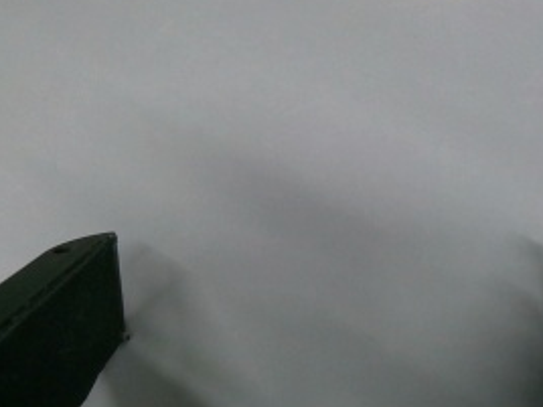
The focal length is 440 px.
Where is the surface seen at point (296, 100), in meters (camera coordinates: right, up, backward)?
(0.008, 0.031, -0.135)

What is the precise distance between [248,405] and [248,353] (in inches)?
0.45

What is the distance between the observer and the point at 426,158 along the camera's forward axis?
4.77 inches

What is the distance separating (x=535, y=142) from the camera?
124mm

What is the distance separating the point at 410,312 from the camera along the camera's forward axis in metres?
0.105

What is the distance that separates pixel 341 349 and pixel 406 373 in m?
0.015

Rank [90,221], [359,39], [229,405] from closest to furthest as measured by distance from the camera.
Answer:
[229,405] → [90,221] → [359,39]

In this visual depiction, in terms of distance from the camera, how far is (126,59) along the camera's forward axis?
0.145 metres

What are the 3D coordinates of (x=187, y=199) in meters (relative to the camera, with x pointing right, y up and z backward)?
(-0.023, 0.001, -0.121)

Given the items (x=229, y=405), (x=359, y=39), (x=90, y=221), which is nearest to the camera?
(x=229, y=405)

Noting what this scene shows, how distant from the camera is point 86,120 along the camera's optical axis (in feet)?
0.434

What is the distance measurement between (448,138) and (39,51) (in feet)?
0.434

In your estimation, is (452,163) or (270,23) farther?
(270,23)

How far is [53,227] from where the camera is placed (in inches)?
4.70

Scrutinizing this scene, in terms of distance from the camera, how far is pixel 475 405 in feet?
0.311

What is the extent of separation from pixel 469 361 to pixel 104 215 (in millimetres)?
99

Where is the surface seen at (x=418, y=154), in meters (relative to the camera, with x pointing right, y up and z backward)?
(0.041, 0.014, -0.122)

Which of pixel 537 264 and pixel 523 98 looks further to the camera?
pixel 523 98

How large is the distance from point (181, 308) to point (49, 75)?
0.089 m

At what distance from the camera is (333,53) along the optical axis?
0.466 feet

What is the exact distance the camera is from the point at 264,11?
0.487ft

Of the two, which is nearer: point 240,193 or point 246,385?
point 246,385
